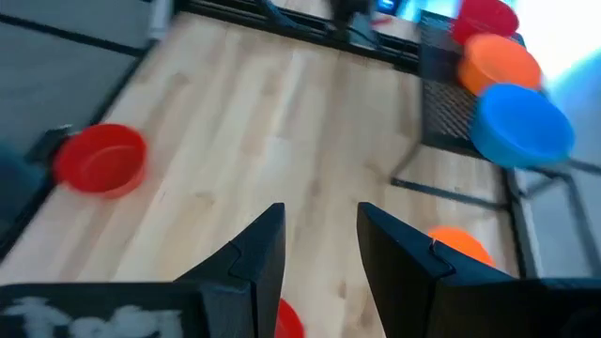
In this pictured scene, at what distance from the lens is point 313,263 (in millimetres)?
447

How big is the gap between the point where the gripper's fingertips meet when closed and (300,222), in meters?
0.373

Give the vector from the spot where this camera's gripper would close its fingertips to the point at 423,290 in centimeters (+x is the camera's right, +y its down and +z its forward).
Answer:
(1.6, 0.8, -4.5)

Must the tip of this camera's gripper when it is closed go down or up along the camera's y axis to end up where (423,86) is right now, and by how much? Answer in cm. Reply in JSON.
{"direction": "up", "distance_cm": 14.3}

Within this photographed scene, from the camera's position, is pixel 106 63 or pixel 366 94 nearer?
pixel 366 94

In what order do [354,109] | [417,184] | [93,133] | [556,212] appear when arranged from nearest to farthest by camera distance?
1. [93,133]
2. [417,184]
3. [354,109]
4. [556,212]

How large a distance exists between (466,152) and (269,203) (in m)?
0.295

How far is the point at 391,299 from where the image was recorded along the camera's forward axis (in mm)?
80

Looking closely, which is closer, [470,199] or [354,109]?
[470,199]

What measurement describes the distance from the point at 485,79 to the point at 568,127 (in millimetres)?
118

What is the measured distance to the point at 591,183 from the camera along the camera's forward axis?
1724mm

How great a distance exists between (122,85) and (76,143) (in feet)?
0.538

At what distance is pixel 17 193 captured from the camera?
0.437 meters

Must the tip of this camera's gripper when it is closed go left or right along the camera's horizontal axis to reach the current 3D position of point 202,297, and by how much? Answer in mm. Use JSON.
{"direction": "left", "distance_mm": 22}

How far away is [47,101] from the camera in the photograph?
148.6 cm

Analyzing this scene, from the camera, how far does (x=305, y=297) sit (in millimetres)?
422

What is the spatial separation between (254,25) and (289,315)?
600 millimetres

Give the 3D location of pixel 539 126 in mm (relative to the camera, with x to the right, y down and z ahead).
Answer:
(331, -56, 416)

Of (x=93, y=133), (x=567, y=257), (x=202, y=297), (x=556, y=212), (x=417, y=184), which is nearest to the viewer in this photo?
(x=202, y=297)

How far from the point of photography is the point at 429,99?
1.510ft

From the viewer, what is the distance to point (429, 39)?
537mm

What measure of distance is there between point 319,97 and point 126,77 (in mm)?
371

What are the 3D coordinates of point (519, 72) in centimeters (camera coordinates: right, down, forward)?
(33.4, -14.2, 45.8)

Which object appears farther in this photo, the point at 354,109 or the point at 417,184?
the point at 354,109

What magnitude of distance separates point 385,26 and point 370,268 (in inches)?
30.67

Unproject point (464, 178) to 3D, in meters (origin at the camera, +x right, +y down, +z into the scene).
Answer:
(0.307, 0.022, 0.563)

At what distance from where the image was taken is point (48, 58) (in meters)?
1.625
